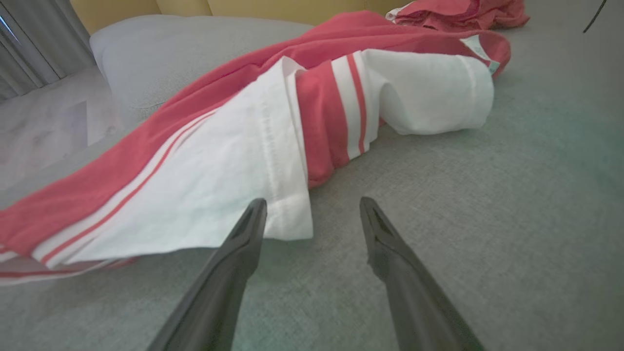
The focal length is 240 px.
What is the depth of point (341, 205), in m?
0.140
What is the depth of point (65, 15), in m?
2.173
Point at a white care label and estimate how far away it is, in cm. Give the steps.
Position in the image: (473, 43)
Edge pixels: (469, 37), (497, 68)
Size in the image = √((497 − 469)² + (68 − 37)²) = 42 px
True size ≈ 3.5 cm
Depth = focal length × true size / size in the image = 240 × 3.5 / 42 = 20.0 cm
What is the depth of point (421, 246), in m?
0.121
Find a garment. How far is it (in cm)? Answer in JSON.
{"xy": [154, 200], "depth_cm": 11.4}
